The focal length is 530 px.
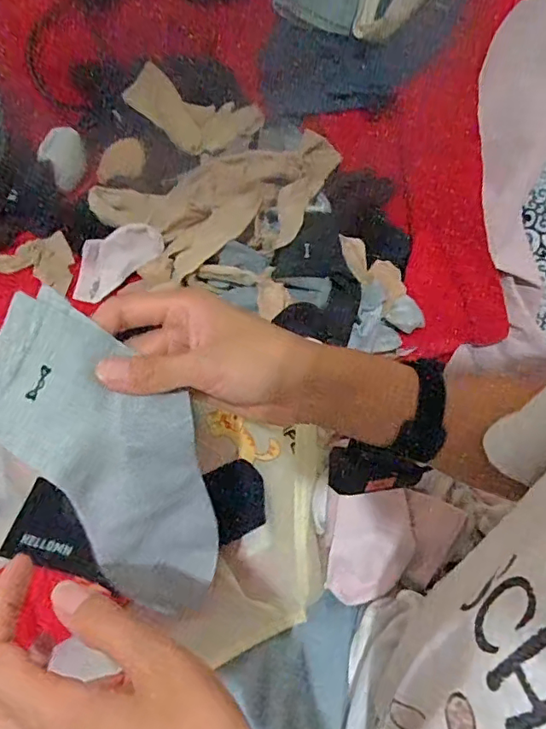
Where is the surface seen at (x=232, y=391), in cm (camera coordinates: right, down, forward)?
(-2.5, 1.6, 32.3)

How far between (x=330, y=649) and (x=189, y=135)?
2.218 feet

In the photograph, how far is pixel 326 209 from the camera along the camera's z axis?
2.206ft

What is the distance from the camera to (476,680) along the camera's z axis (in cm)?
20.1

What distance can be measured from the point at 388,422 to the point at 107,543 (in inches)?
7.83

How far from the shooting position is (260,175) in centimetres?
67.4

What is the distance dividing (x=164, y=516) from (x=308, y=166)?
1.728 ft

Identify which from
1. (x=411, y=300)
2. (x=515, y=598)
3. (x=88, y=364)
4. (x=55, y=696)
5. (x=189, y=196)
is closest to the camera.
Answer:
(x=515, y=598)

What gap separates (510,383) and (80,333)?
51.6 cm

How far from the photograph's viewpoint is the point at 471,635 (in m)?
0.216

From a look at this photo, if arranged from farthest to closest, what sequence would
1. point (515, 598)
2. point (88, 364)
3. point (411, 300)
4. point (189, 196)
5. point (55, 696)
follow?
point (189, 196)
point (411, 300)
point (88, 364)
point (55, 696)
point (515, 598)

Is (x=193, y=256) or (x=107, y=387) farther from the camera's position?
(x=193, y=256)

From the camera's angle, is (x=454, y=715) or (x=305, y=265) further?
(x=305, y=265)

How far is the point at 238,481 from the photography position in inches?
21.78

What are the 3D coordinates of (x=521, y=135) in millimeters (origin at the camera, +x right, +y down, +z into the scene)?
(255, -235, 547)

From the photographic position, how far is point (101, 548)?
0.337m

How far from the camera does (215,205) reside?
67.1 cm

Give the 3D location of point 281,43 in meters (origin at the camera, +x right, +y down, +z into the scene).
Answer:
(0.012, -0.444, 0.740)

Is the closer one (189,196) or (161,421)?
(161,421)

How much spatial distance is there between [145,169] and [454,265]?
0.449 meters

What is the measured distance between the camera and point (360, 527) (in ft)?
1.593

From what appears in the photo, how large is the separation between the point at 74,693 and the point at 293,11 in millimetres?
759

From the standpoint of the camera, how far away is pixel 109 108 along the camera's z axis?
0.781 m
